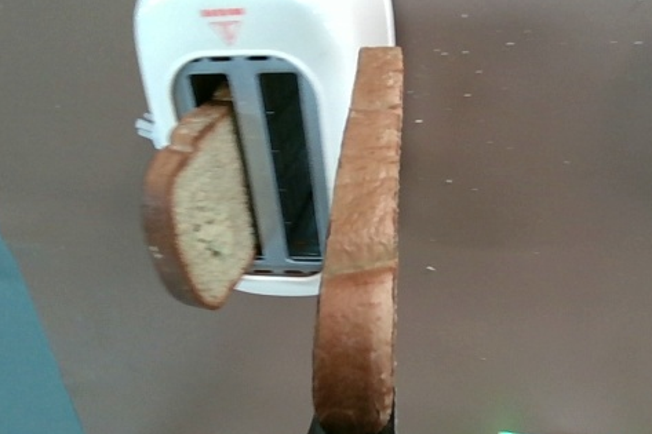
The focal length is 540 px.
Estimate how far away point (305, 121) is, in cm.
31.8
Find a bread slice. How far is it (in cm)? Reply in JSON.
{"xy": [197, 212], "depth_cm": 29.4}
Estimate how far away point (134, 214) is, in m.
0.558
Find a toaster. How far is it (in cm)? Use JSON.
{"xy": [268, 14], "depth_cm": 28.0}
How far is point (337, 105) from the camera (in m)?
0.303
